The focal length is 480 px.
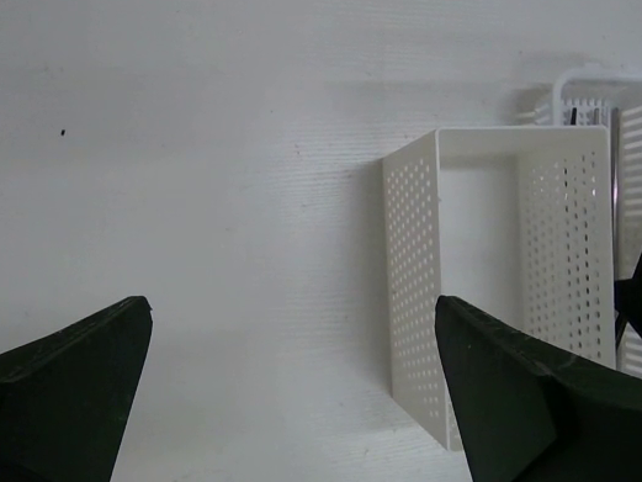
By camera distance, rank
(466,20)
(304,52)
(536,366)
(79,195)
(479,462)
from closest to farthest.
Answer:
(536,366), (479,462), (79,195), (304,52), (466,20)

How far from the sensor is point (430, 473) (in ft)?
1.291

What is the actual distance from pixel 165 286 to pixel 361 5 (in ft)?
0.874

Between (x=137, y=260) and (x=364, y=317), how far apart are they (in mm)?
179

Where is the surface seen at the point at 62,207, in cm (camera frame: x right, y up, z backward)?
(-18.7, 2.4, -34.1)

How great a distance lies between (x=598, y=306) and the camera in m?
0.329

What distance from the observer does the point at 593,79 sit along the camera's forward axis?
1.250 feet

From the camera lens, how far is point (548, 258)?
37.6 cm

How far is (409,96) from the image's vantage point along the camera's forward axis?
15.44 inches

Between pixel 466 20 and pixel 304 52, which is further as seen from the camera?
pixel 466 20

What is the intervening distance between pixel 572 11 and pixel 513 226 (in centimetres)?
19.3

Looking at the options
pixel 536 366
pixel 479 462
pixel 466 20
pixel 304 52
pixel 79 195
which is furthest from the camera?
pixel 466 20

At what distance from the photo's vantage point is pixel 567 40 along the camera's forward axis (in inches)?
16.51

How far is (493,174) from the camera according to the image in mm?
404

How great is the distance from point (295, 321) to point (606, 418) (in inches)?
12.44

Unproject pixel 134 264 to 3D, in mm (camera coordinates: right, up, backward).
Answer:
(-137, -17, -351)

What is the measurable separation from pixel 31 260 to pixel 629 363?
48.5 centimetres

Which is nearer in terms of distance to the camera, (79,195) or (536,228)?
(79,195)

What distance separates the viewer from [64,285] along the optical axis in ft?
1.119

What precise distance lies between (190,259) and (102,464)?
0.252 metres

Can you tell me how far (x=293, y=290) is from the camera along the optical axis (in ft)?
1.224

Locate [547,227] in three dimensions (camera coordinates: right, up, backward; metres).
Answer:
(0.174, 0.010, -0.374)

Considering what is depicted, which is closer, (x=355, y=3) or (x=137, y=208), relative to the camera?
(x=137, y=208)
